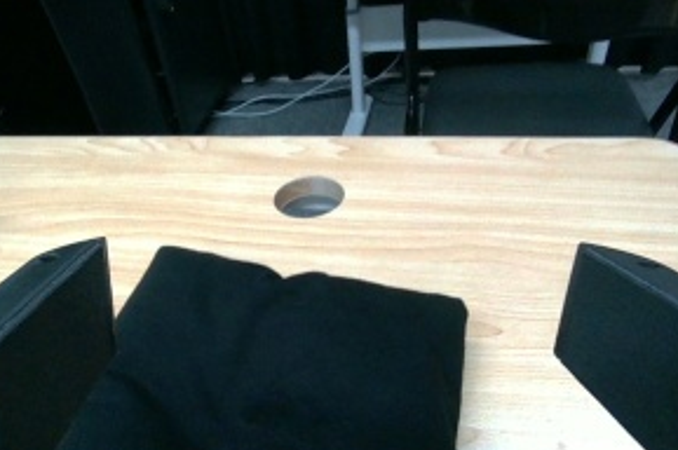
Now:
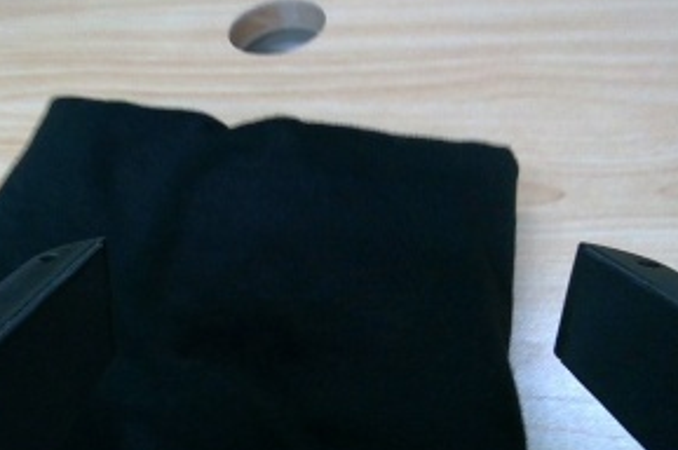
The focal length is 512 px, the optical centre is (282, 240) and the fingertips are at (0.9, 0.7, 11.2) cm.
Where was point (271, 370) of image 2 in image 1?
[307, 430]
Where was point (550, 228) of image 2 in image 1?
[490, 353]
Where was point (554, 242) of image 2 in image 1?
[492, 363]
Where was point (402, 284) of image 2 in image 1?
[388, 382]
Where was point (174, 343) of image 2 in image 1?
[245, 412]
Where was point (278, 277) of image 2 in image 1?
[312, 374]
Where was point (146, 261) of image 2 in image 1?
[228, 360]
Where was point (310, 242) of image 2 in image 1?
[333, 353]
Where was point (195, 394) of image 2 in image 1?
[259, 445]
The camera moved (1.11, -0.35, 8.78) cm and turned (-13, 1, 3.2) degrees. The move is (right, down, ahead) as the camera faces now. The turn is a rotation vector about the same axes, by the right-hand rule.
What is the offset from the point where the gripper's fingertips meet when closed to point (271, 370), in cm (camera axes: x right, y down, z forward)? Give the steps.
Same point in image 1: (307, 430)
Lens distortion: small
With the camera's turn undone = (307, 430) rotated by (13, -1, -3.2) degrees = (304, 305)
Disparity in y = 305 - 370 = -65 px
Pixels from centre = 305 - 240 = 65 px
Depth = (focal length * move down - pixels from centre * move ahead) / disparity = (512 * (-0.35) - 65 * 8.78) / (-65) = (-179.2 - 570.7) / (-65) = -749.9 / (-65) = 11.5 cm
Right of the camera = (x - centre x) * depth / focal length = (271 - 282) * 11.5 / 512 = -0.2 cm
Down from the camera = (y - centre y) * depth / focal length = (370 - 240) * 11.5 / 512 = 2.9 cm
Offset = (right, down, depth) - fingertips = (-0.2, 2.9, 11.5) - (0.9, 0.7, 11.2) = (-1.1, 2.2, 0.3) cm
Is that point where the fingertips would close? no
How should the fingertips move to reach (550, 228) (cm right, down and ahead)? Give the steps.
Same point in image 1: (490, 353)
Lens distortion: small
With the camera's turn undone = (490, 353) rotated by (13, -1, -3.2) degrees = (478, 224)
Disparity in x = 478 - 550 = -72 px
Pixels from centre = 478 - 282 = 196 px
Depth = (focal length * move right - pixels from centre * move ahead) / disparity = (512 * 1.11 - 196 * 8.78) / (-72) = (568.32 - 1720.88) / (-72) = -1152.56 / (-72) = 16.0 cm
Right of the camera = (x - centre x) * depth / focal length = (550 - 282) * 16.0 / 512 = 8.4 cm
Down from the camera = (y - centre y) * depth / focal length = (228 - 240) * 16.0 / 512 = -0.4 cm
Offset = (right, down, depth) - fingertips = (8.4, -0.4, 16.0) - (0.9, 0.7, 11.2) = (7.5, -1.1, 4.8) cm
Is that point where the fingertips would close? no
